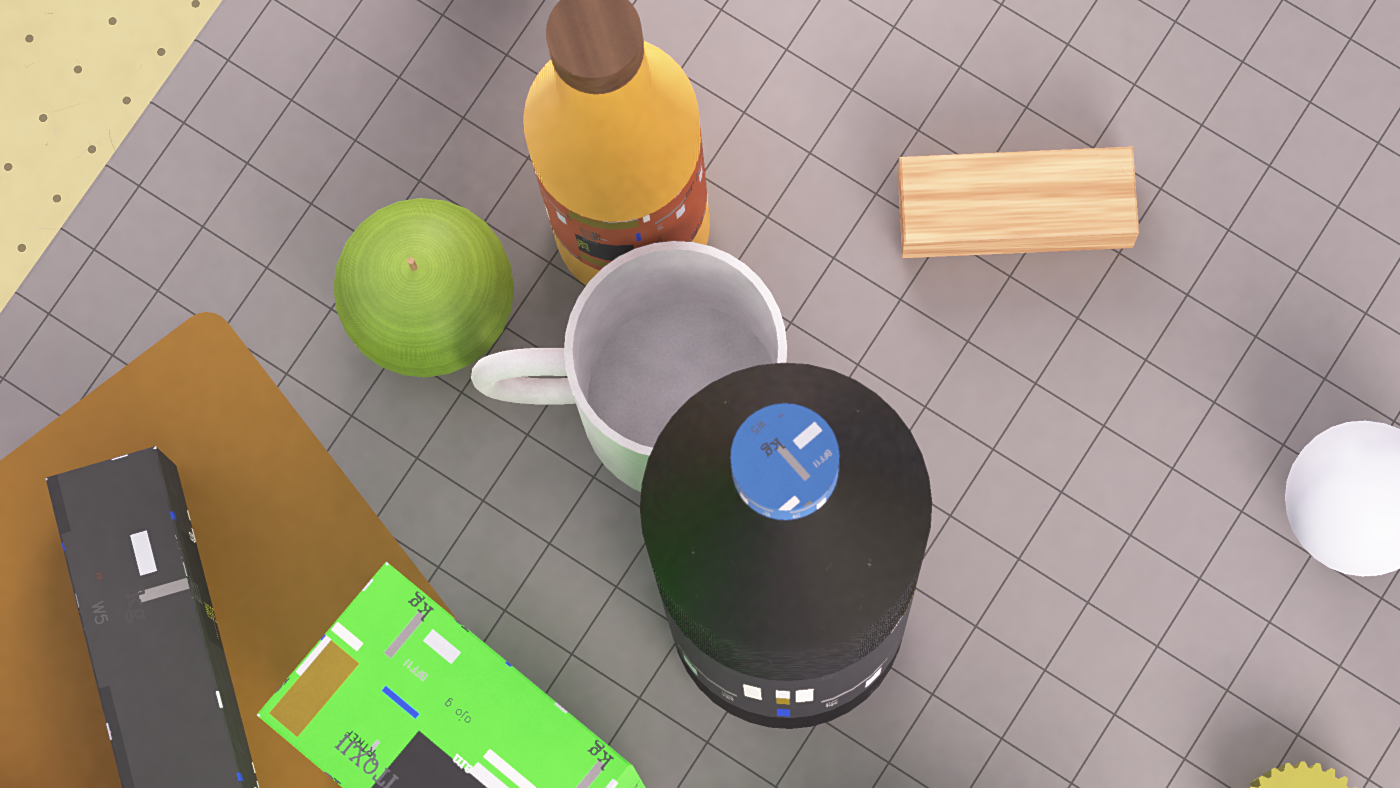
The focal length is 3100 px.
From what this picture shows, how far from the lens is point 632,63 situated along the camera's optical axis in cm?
96.9

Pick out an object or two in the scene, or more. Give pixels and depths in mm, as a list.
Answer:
- bottle (614, 138): 1020 mm
- mug (645, 347): 1178 mm

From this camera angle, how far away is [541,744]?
3.236ft

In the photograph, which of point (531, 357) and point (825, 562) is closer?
point (825, 562)

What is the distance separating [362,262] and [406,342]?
0.033 m

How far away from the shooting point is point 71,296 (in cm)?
119.3

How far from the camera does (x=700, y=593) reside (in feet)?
3.007

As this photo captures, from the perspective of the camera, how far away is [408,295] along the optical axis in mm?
1127

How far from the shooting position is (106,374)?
1187 millimetres

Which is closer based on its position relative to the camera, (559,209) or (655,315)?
(559,209)

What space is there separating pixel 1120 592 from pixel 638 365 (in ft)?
0.657

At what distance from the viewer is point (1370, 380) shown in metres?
1.171

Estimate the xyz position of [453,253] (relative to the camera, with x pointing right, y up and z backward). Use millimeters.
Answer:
(-90, 51, -1131)

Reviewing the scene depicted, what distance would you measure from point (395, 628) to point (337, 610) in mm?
174

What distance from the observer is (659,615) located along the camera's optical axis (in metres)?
1.161

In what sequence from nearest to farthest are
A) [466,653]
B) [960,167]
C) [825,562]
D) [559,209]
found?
[825,562]
[466,653]
[559,209]
[960,167]

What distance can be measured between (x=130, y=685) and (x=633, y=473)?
0.197 meters

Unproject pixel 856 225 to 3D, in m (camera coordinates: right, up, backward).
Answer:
(0.060, 0.065, -1.190)
